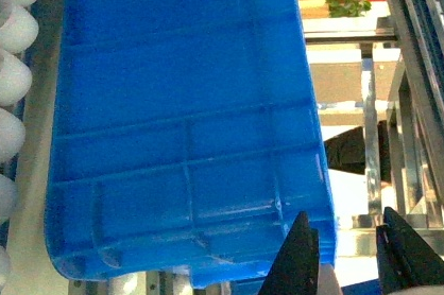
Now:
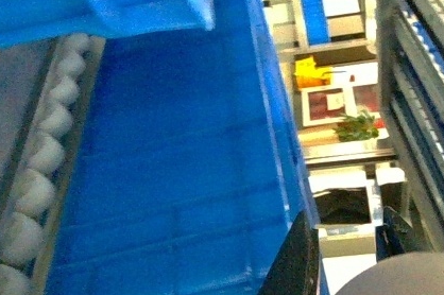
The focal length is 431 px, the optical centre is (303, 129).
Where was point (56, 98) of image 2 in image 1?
out of view
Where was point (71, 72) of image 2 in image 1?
out of view
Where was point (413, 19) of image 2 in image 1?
out of view
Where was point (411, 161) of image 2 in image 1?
[412, 44]
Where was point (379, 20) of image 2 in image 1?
out of view
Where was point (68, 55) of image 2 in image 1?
out of view
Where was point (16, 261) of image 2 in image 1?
out of view
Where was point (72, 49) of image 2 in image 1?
out of view
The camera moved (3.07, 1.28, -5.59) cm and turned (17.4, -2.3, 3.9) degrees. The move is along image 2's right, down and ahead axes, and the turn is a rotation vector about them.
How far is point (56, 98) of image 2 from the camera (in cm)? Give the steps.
In image 1: out of view, so can't triangulate
Estimated depth ≈ 37.6 cm
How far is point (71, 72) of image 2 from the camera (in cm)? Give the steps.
In image 1: out of view, so can't triangulate
Estimated depth ≈ 40.8 cm
